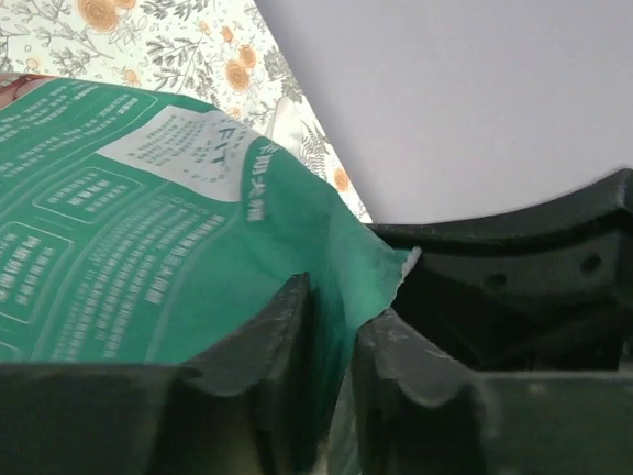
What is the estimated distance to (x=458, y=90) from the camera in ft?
2.12

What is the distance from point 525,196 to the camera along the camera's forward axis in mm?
702

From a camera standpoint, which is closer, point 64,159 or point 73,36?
point 64,159

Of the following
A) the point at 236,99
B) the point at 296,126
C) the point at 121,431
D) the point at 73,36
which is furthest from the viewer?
the point at 296,126

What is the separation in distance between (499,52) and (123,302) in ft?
1.94

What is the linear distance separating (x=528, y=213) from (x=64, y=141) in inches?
7.49

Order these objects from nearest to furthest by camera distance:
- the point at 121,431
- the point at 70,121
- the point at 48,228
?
the point at 121,431 → the point at 48,228 → the point at 70,121

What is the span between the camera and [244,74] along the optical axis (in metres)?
0.63

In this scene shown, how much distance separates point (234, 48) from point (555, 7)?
0.40m

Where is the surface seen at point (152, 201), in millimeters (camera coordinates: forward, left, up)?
(176, 60, 13)

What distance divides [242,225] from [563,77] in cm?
56.8

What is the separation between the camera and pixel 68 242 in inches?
6.35

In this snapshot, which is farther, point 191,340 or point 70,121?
point 70,121

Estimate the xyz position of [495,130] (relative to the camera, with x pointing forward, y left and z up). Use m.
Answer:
(0.659, -0.255, 0.153)

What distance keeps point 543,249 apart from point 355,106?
0.61 metres

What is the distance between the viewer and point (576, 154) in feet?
2.06

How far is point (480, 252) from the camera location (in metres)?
0.18

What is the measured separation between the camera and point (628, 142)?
591mm

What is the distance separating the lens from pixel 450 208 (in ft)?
2.54

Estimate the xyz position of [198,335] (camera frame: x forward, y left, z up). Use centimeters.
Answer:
(14.4, 3.5, -2.9)

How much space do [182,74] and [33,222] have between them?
431 millimetres

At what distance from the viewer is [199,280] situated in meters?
0.15

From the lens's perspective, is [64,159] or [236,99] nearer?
[64,159]
